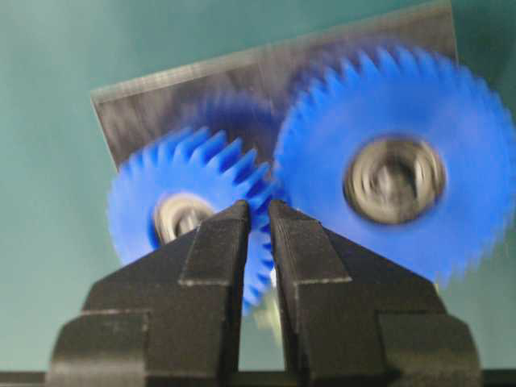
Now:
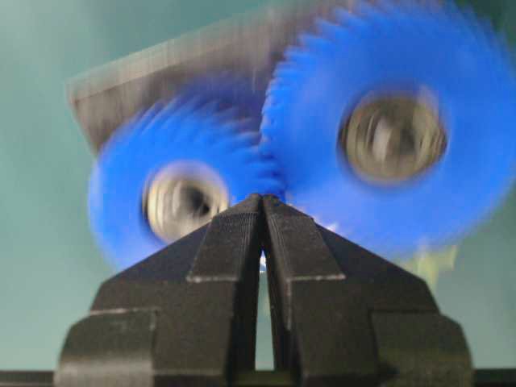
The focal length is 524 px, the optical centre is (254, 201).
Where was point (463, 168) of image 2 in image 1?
[459, 218]
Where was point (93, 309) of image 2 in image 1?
on the gripper
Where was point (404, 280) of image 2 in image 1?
on the gripper
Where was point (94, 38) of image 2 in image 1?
[123, 45]
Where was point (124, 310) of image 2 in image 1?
on the gripper
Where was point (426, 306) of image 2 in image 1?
on the gripper
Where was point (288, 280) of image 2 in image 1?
on the gripper
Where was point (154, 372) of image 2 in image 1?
on the gripper
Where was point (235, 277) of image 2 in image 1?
on the gripper
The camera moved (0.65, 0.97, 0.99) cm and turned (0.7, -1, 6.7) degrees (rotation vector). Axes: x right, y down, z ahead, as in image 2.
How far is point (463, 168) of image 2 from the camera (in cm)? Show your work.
Match in image 1: (459, 218)
Lens distortion: small
With the camera's turn undone = (459, 218) rotated by (-0.7, 1, -6.7) degrees = (471, 200)
Disparity in y = 200 - 168 = 32 px
Pixels from centre = 200 - 201 = -1 px
Depth = (focal length * move down - pixels from centre * move ahead) / disparity = (524 * 0.97 - (-1) * 0.99) / 32 = (508.28 - (-0.99)) / 32 = 509.27 / 32 = 15.9 cm
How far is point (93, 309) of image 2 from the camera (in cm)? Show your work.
Match in image 1: it moves with the camera, so can't triangulate
Estimated depth: about 8.1 cm
